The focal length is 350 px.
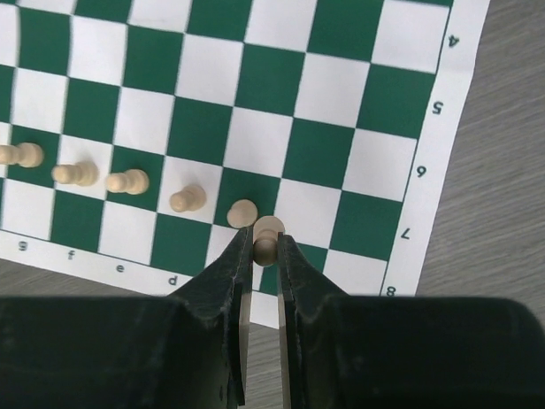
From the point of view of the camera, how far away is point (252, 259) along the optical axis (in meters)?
0.135

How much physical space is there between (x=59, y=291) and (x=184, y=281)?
0.092m

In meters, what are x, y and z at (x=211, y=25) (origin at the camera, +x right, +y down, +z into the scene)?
(-0.036, -0.106, 0.203)

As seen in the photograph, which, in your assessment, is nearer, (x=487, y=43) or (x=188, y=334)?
(x=188, y=334)

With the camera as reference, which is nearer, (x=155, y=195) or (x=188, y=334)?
(x=188, y=334)

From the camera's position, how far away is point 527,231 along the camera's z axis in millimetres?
198

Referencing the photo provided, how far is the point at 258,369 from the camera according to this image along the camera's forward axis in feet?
0.745

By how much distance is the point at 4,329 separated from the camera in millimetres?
32

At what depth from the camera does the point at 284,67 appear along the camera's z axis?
0.201 meters

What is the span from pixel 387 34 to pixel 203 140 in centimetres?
12.3

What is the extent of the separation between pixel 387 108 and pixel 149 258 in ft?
0.570

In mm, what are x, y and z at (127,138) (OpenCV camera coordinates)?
(-91, -42, 217)

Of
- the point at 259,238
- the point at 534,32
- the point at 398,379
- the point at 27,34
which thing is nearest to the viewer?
the point at 398,379

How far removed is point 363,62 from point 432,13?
4.5 centimetres

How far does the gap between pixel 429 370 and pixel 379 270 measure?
188mm

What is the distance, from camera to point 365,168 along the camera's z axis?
0.666ft

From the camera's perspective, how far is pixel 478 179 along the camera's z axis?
0.649 ft

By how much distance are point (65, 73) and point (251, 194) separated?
142 mm

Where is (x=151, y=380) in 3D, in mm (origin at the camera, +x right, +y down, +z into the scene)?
(-12, 18, 36)

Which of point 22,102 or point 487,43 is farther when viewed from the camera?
point 22,102

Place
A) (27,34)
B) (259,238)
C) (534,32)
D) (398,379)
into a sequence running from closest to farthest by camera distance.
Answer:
(398,379) < (259,238) < (534,32) < (27,34)

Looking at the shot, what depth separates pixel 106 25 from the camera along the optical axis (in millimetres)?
210

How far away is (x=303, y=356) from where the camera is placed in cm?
5.5
